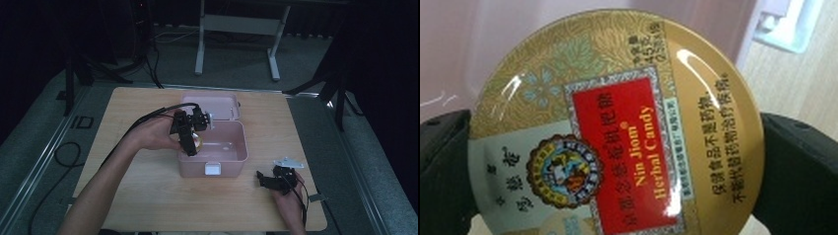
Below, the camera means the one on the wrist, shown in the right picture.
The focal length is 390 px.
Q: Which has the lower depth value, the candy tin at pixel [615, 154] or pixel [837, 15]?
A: the candy tin at pixel [615, 154]
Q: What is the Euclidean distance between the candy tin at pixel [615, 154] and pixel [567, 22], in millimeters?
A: 31 mm
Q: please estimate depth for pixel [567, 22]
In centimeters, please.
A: 8.4 cm
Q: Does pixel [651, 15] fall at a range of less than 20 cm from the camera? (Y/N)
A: Y
